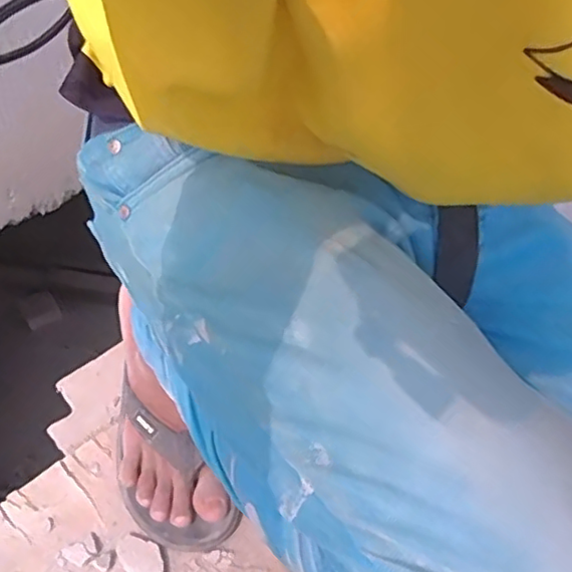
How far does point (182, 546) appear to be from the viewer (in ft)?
1.756

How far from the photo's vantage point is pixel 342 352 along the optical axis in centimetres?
26.9

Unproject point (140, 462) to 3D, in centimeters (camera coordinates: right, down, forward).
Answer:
(-13.4, 16.3, 55.8)

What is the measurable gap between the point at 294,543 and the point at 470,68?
0.210m

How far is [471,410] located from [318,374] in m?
0.062

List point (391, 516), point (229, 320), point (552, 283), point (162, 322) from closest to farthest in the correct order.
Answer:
point (391, 516), point (229, 320), point (162, 322), point (552, 283)

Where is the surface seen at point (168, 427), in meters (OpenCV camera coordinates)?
(-0.106, 0.127, 0.547)

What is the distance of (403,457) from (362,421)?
0.071 feet

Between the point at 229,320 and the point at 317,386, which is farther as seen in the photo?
the point at 229,320

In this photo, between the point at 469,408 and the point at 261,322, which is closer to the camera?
the point at 469,408

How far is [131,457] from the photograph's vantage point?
0.559 m

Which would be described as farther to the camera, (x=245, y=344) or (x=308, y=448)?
(x=245, y=344)

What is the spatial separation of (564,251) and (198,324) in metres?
0.232

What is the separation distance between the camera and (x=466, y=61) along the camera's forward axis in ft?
0.583

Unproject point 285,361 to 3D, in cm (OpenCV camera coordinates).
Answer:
(0.0, 3.4, 27.7)

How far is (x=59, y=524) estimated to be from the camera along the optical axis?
1.788 feet

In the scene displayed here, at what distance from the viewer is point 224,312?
30.4cm

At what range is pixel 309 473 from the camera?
10.32 inches

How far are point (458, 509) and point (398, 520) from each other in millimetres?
23

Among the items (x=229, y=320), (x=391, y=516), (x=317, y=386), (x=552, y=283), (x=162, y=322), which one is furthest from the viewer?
(x=552, y=283)

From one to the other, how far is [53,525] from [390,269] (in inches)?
16.83

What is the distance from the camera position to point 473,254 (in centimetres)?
38.3

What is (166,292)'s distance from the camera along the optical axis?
0.340 metres
